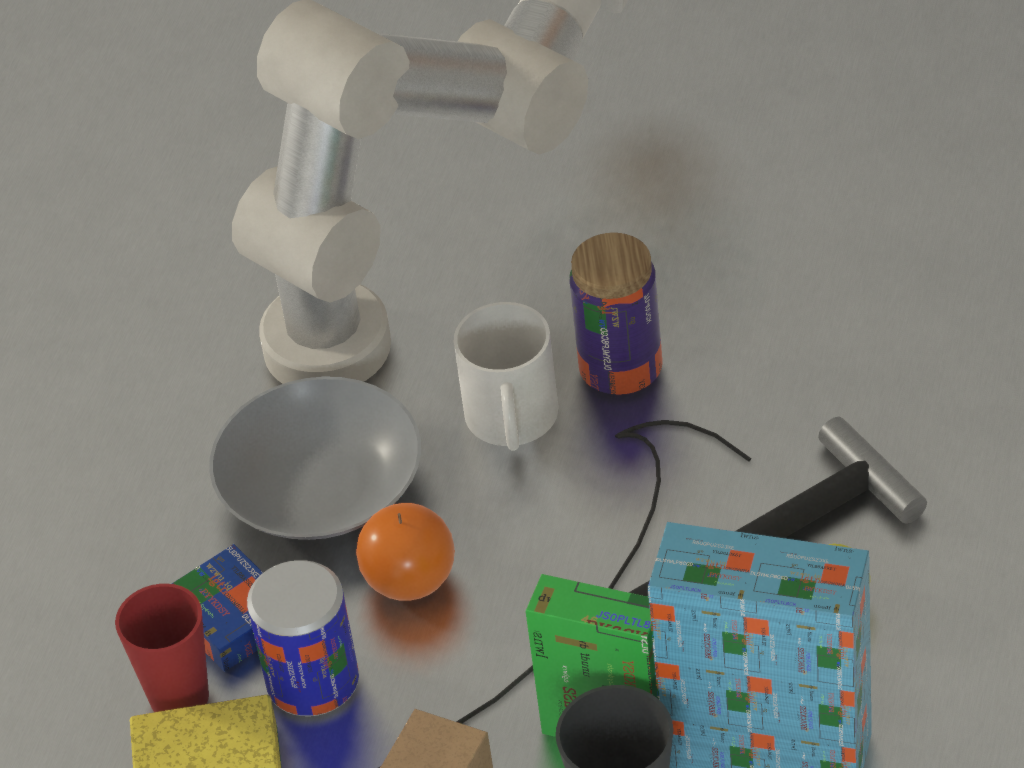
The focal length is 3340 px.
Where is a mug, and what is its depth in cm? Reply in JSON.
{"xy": [506, 373], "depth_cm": 272.5}
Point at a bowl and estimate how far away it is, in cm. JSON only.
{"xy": [315, 457], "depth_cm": 279.6}
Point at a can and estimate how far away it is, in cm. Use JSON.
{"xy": [303, 637], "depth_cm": 254.0}
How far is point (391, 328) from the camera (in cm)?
289.5
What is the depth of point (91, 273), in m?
2.973
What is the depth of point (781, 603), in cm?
237.1
